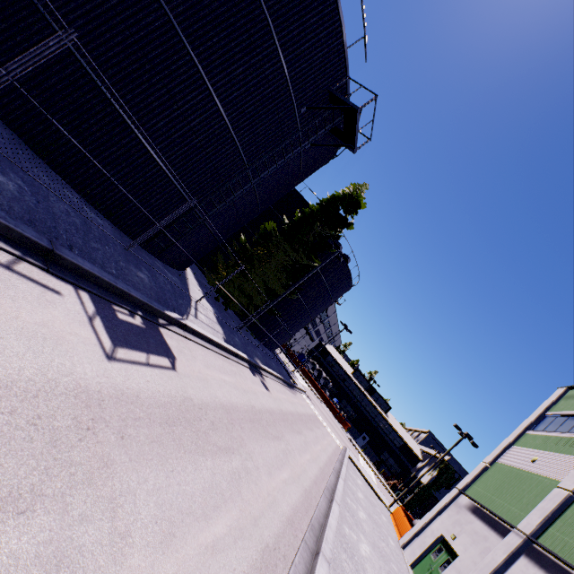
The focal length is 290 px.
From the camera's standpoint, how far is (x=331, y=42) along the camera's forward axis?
11.8 metres

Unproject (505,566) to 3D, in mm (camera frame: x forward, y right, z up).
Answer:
(10828, 8240, -10541)

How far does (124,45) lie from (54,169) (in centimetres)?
455

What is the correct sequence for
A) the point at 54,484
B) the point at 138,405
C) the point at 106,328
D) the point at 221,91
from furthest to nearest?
1. the point at 221,91
2. the point at 106,328
3. the point at 138,405
4. the point at 54,484

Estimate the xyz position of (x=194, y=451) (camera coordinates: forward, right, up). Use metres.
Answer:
(5.59, -1.81, -3.20)

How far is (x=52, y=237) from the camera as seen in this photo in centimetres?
678

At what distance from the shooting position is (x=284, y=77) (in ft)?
38.1

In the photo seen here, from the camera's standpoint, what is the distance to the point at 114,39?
29.0 ft

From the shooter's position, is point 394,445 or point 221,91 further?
point 394,445

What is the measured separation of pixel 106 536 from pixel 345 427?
187 ft

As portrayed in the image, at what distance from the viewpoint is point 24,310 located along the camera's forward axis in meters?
4.26

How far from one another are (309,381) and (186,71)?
53.6 meters

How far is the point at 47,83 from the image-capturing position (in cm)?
862

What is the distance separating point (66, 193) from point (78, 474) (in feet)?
29.8

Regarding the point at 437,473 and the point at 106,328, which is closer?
the point at 106,328

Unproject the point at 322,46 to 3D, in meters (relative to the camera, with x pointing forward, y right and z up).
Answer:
(11.70, 1.44, 9.82)

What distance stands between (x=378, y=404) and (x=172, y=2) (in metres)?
68.2

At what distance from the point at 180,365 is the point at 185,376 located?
384 millimetres

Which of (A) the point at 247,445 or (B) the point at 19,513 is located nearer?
(B) the point at 19,513

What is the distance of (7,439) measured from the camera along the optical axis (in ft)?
9.41

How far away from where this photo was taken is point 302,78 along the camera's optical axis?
12.1m

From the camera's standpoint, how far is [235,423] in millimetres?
8461

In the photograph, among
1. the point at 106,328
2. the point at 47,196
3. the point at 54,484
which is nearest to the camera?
the point at 54,484
